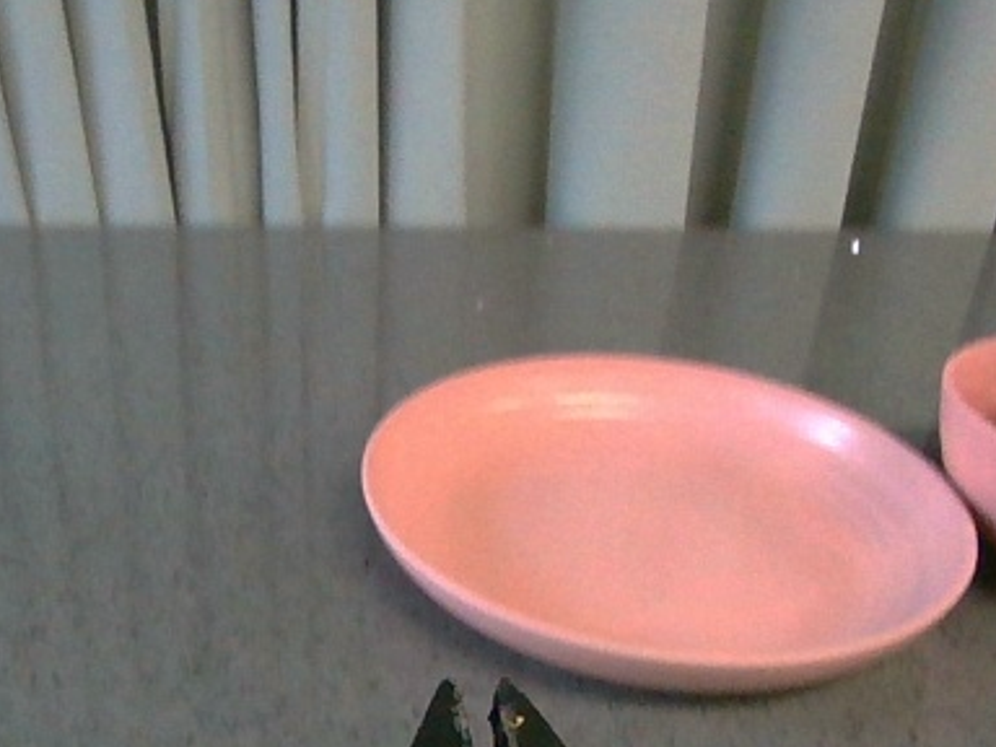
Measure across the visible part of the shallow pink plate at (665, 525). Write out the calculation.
True size ≈ 18.2 cm
Opposite edges: (363, 481), (971, 568)
Apparent size = √((971 - 363)² + (568 - 481)²) = 614 px
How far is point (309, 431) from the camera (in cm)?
43.3
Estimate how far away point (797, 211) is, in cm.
69.8
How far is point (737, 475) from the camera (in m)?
0.385
